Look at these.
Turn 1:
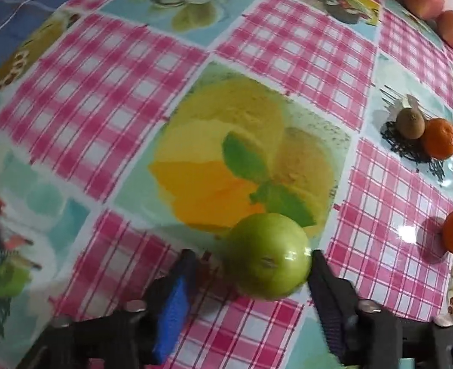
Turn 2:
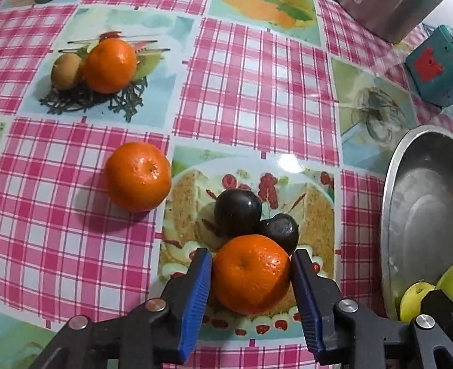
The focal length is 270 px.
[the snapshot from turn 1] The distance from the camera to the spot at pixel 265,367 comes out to 11.5cm.
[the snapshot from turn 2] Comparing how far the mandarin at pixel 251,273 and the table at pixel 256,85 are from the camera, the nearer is the mandarin.
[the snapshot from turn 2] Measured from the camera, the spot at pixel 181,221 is 15.0cm away.
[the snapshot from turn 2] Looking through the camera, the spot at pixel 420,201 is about 19.8cm away.
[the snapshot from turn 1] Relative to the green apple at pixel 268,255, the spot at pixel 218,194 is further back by 4.9cm.
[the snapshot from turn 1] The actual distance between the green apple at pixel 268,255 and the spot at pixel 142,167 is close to 8.6cm.
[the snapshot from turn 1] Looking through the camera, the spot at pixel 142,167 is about 14.2cm away.
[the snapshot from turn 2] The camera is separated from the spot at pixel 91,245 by 13.3cm.
